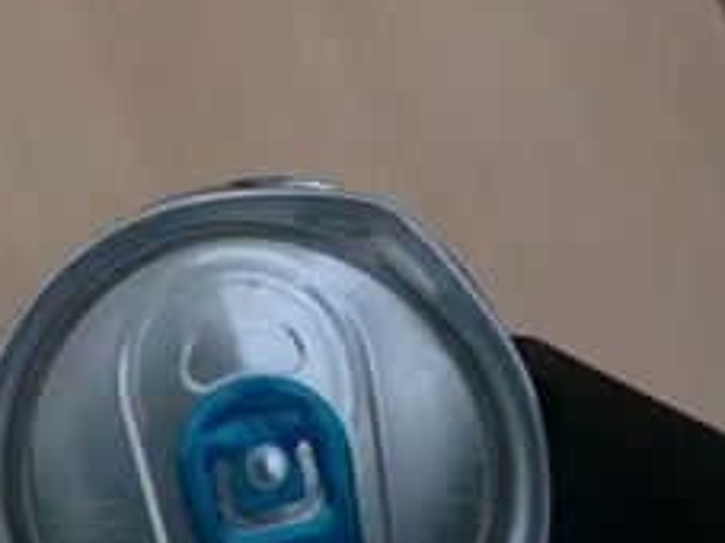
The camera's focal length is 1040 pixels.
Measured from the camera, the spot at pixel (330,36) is two hundred thirty-eight millimetres away.
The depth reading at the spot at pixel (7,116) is two hundred twelve millimetres.
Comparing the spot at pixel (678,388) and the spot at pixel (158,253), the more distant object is the spot at pixel (678,388).
